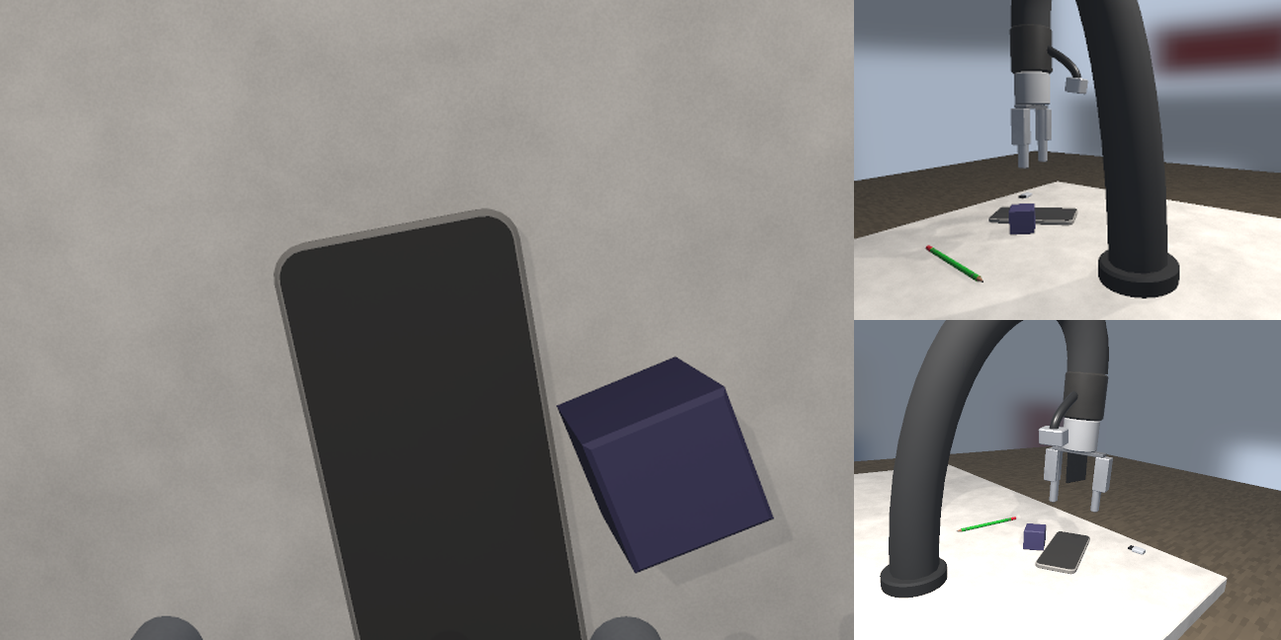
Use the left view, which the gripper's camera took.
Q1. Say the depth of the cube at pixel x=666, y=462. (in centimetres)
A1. Depth: 17.9 centimetres.

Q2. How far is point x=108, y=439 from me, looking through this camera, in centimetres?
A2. Depth: 21.8 centimetres.

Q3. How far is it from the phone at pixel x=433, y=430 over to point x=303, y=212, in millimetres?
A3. Approximately 74 millimetres.

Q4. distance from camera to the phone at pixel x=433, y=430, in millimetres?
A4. It's roughly 209 millimetres from the lens.

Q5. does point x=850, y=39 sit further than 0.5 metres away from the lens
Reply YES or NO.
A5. NO

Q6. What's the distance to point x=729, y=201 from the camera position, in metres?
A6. Somewhere near 0.207 metres.

